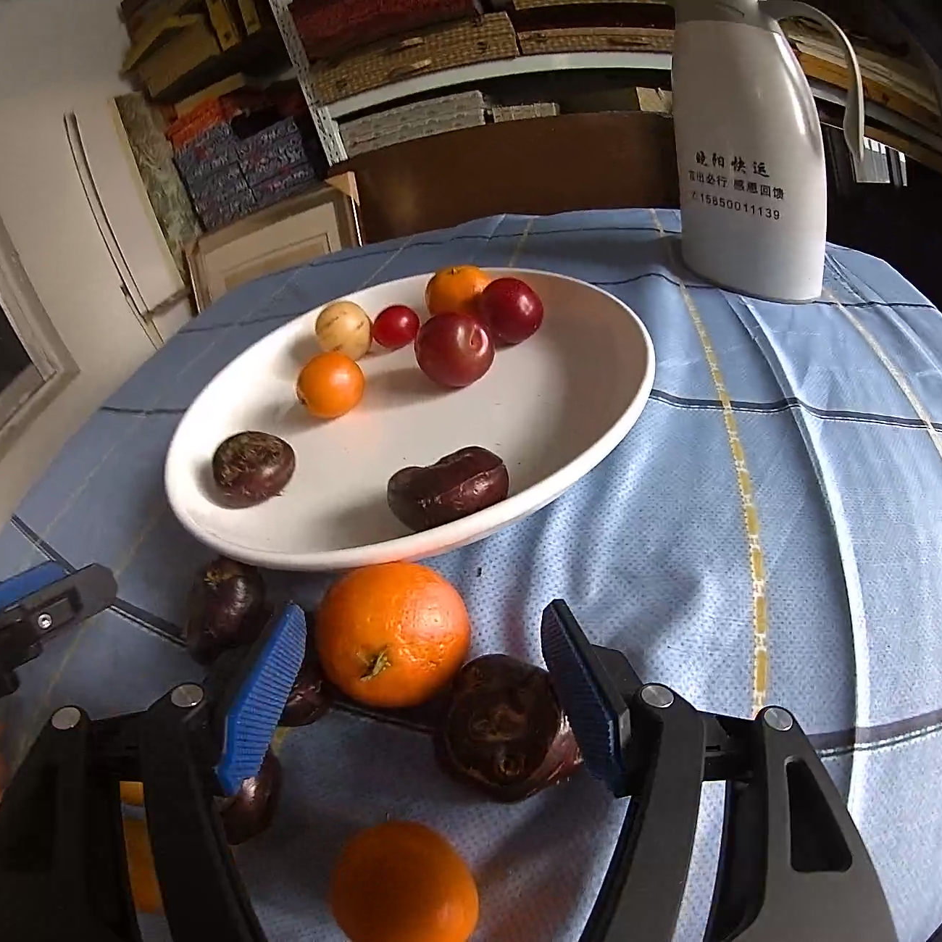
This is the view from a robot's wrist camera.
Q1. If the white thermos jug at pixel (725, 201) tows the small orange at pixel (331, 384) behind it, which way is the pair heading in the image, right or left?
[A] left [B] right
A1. B

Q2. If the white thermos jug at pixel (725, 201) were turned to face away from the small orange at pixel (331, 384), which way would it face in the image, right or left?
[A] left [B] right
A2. B

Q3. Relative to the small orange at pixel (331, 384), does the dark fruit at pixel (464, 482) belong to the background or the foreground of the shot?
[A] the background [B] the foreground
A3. B

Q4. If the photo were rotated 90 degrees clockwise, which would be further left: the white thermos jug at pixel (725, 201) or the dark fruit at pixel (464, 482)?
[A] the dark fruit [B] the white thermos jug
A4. A

